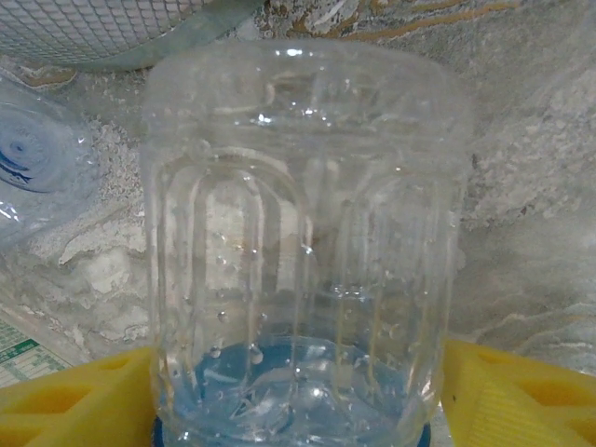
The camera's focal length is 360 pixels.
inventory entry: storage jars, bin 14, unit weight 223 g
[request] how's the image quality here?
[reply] a bit soft and grainy
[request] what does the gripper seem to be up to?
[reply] gripping a clear container
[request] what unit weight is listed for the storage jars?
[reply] the listed unit weight is 223 g.
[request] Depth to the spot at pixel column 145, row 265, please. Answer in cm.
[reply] It's 13.9 cm away.
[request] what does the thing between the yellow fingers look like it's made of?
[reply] it looks like it's made of clear plastic.
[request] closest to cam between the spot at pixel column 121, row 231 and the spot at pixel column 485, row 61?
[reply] It's the spot at pixel column 485, row 61.
